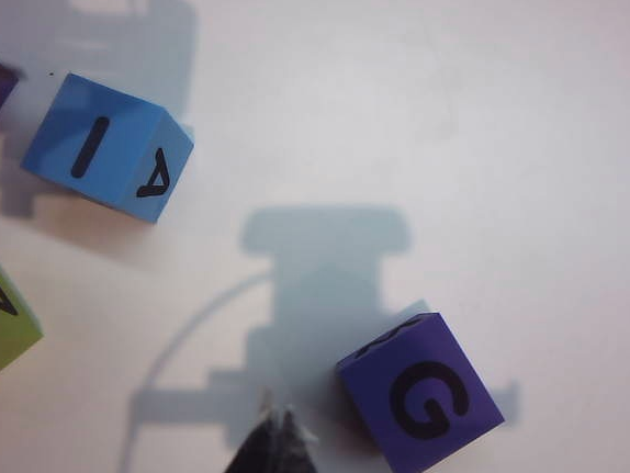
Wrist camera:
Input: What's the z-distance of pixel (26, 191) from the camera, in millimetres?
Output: 281
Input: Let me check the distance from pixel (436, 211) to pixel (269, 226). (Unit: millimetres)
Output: 92
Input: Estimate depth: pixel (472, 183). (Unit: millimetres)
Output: 273
